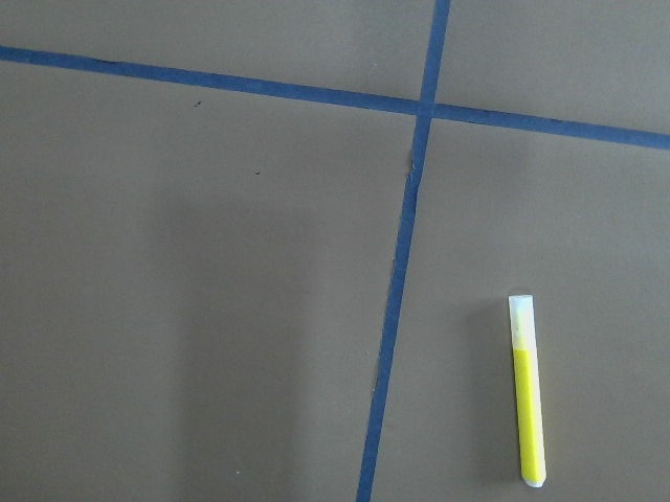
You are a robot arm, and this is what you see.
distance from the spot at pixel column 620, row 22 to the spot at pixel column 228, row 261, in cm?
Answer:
The Euclidean distance from the spot at pixel column 620, row 22 to the spot at pixel column 228, row 261 measures 32 cm.
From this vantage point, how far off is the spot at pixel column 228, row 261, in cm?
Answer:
The spot at pixel column 228, row 261 has a depth from the camera of 35 cm.
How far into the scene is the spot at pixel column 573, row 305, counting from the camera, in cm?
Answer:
Along the camera's viewing axis, the spot at pixel column 573, row 305 is 34 cm out.
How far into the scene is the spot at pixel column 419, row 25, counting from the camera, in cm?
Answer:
In camera coordinates, the spot at pixel column 419, row 25 has a depth of 33 cm.
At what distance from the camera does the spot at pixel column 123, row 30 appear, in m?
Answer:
Seen from the camera, the spot at pixel column 123, row 30 lies at a depth of 0.34 m.
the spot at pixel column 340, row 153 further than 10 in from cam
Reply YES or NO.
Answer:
YES
